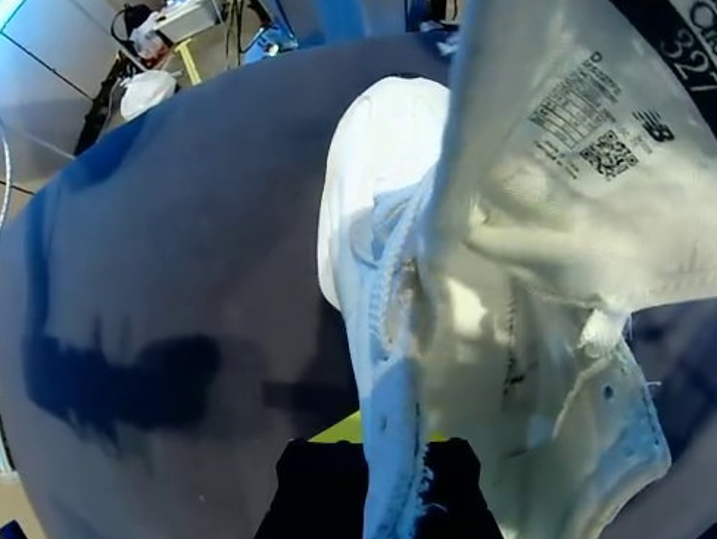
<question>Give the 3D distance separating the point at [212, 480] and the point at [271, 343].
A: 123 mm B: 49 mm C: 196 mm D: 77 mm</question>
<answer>A: 123 mm</answer>
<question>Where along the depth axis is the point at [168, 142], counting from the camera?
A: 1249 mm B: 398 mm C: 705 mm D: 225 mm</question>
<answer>D: 225 mm</answer>
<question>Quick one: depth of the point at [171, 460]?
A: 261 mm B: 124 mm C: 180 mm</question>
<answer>C: 180 mm</answer>
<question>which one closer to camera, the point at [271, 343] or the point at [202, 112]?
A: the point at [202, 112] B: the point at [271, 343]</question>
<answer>B: the point at [271, 343]</answer>
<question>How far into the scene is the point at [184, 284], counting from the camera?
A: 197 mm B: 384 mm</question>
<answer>A: 197 mm</answer>
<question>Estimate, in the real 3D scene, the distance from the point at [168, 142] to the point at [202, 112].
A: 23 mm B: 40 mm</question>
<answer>B: 40 mm</answer>
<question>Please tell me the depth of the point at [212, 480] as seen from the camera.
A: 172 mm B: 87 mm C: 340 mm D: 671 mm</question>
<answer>A: 172 mm</answer>
